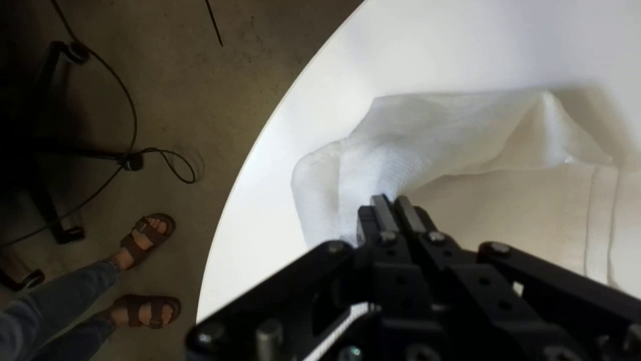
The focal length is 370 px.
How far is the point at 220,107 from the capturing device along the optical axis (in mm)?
1182

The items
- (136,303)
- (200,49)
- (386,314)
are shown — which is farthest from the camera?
(136,303)

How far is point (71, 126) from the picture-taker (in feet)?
4.535

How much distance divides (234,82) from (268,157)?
923 millimetres

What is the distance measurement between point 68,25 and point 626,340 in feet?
5.457

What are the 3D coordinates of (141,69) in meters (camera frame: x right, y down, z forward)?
(-0.603, -0.374, 1.245)

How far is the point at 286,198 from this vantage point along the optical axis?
12.01 inches

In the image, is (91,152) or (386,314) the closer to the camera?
(386,314)

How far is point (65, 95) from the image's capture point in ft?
4.474

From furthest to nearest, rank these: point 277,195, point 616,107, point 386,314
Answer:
point 277,195, point 616,107, point 386,314

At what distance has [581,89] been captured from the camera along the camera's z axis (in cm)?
23.0

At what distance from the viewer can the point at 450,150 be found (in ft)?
0.626

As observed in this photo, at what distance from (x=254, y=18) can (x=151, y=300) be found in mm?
1051

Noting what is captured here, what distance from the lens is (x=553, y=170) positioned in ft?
0.791

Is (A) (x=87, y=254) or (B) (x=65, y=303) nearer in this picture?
(B) (x=65, y=303)

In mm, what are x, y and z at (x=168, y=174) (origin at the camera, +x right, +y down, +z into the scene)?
(-532, -22, 1289)

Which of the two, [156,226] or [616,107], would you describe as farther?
[156,226]

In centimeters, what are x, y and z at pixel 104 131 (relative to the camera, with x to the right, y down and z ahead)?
(-78.6, -18.0, 133.9)

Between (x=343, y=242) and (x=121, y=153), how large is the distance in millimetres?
1364

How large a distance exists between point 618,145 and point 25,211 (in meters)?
1.945

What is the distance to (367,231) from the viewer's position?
14.6 centimetres

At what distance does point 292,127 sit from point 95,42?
1327mm

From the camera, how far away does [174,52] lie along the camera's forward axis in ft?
3.927
